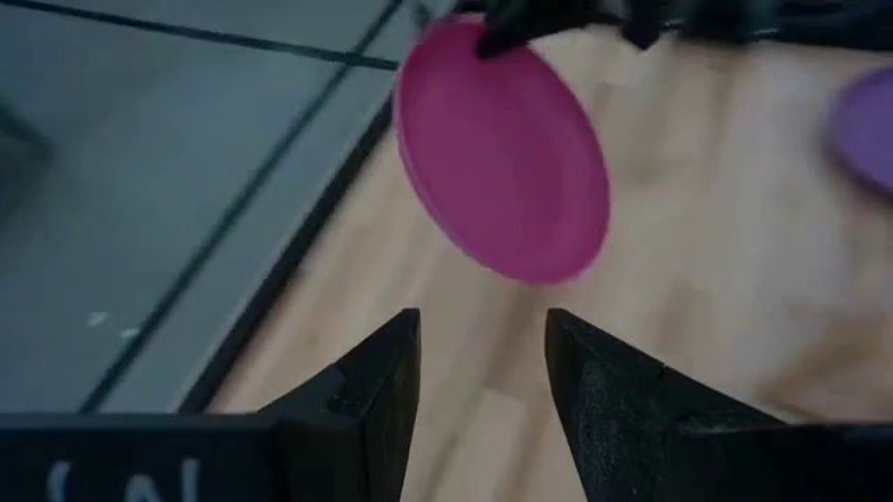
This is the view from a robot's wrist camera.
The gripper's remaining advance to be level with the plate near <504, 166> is 9.5 inches.
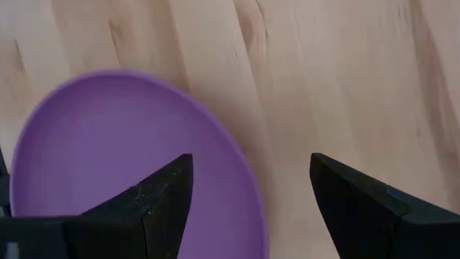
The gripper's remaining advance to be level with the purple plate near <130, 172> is 2.7 inches.
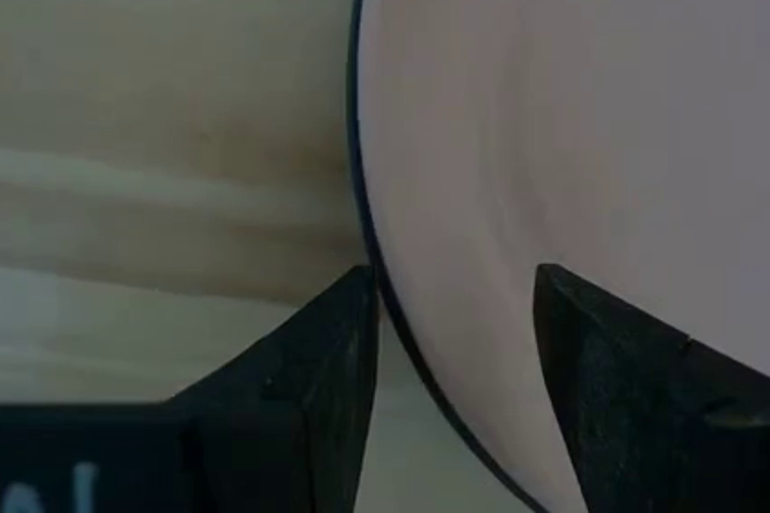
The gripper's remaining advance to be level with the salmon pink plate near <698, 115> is 1.6 inches.
